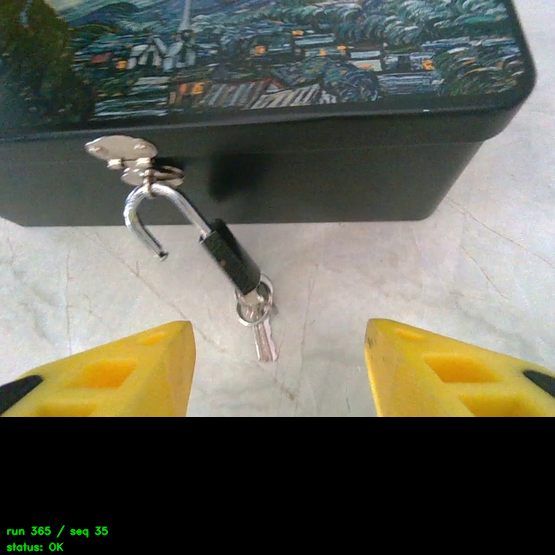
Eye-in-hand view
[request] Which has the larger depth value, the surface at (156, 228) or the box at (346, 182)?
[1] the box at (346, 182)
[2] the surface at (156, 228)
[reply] [2] the surface at (156, 228)
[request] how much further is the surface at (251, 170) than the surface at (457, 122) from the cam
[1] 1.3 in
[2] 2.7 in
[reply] [1] 1.3 in
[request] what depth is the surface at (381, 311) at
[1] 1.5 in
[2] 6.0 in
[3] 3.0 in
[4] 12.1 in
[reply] [2] 6.0 in
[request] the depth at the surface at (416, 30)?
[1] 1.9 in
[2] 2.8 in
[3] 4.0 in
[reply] [3] 4.0 in
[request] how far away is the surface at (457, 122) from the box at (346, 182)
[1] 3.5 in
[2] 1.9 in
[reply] [2] 1.9 in
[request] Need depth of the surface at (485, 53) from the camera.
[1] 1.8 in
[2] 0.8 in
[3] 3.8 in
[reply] [3] 3.8 in
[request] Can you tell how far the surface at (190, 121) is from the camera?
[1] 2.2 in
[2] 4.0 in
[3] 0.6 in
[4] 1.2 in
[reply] [2] 4.0 in
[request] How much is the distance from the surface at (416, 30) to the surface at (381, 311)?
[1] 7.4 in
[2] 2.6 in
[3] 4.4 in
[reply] [3] 4.4 in
